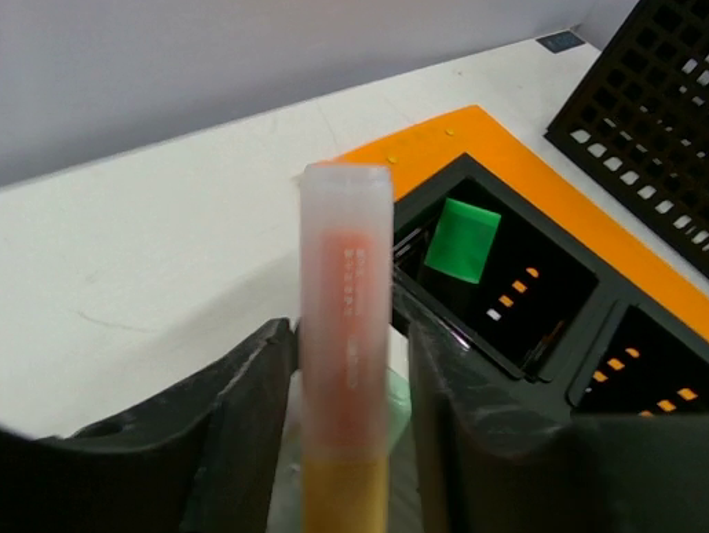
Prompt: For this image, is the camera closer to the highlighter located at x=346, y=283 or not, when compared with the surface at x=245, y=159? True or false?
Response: true

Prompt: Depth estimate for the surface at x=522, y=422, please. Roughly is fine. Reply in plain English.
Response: From the viewpoint of this photo, the surface at x=522, y=422 is 0.08 metres away.

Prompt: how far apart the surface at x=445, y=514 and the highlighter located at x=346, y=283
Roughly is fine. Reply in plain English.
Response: The direct distance between the surface at x=445, y=514 and the highlighter located at x=346, y=283 works out to 0.07 metres.

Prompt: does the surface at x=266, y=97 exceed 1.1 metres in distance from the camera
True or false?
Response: false

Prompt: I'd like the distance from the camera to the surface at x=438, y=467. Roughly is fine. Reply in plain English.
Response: The estimated depth of the surface at x=438, y=467 from the camera is 0.08 metres.

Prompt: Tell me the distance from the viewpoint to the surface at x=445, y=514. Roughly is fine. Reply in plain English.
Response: The camera sees the surface at x=445, y=514 at a depth of 0.07 metres.

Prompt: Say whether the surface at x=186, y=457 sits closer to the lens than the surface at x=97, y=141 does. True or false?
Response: true

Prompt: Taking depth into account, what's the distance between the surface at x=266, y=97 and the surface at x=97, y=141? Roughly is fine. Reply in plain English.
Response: The straight-line distance between the surface at x=266, y=97 and the surface at x=97, y=141 is 0.15 metres.

